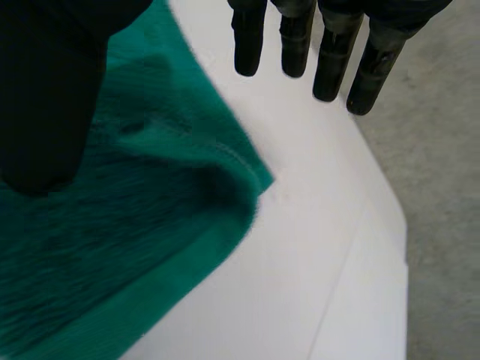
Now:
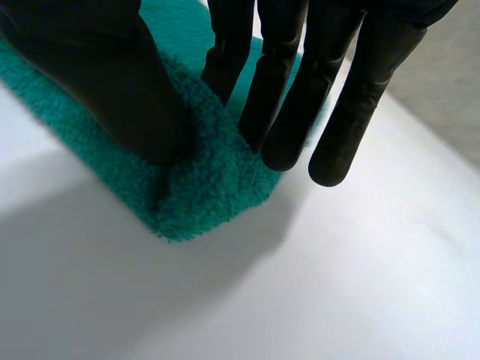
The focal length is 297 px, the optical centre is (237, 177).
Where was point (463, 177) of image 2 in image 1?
[345, 146]
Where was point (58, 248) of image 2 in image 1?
out of view
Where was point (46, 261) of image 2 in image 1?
out of view
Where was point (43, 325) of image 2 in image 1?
out of view
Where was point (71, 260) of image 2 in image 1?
out of view
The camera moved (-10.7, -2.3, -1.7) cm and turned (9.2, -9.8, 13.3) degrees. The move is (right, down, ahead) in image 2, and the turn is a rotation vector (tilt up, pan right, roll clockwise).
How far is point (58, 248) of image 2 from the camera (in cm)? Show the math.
In image 1: out of view, so can't triangulate
Depth: about 9.9 cm
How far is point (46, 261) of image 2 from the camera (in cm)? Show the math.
In image 1: out of view, so can't triangulate
Depth: about 9.6 cm
